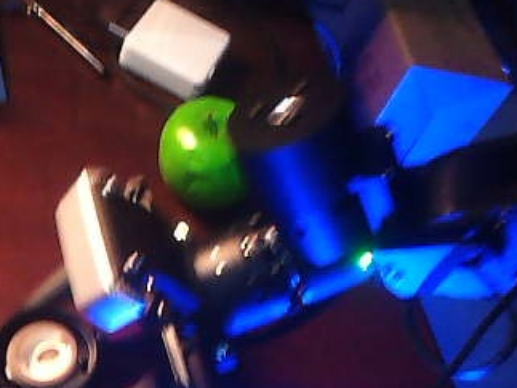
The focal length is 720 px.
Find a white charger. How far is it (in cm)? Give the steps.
Location: (175, 47)
Edge pixels: (133, 27), (213, 70)
Size in pixels = √((213 − 133)² + (70 − 27)²) = 91 px
Physical size ≈ 8.0 cm
Distance = focal length × physical size ÷ size in pixels = 720 × 8.0 ÷ 91 = 63.3 cm
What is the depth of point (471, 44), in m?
0.759
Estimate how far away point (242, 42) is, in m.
0.712
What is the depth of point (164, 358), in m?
0.379
